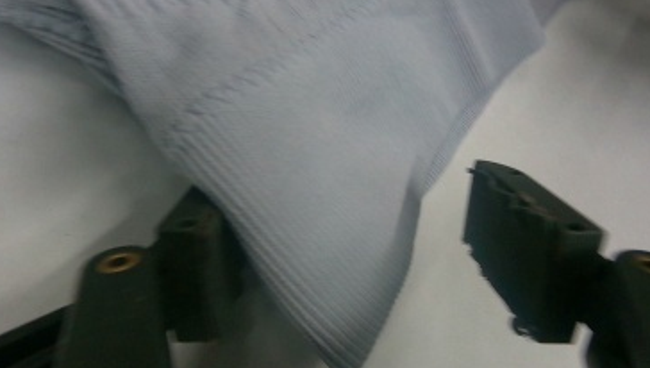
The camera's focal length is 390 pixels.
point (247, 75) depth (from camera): 8.7 cm
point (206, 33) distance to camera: 8.6 cm
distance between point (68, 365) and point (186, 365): 5.3 cm
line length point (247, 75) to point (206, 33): 1.3 cm
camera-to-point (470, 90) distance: 15.6 cm
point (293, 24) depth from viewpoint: 9.6 cm
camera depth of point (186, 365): 9.6 cm
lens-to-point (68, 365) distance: 4.8 cm
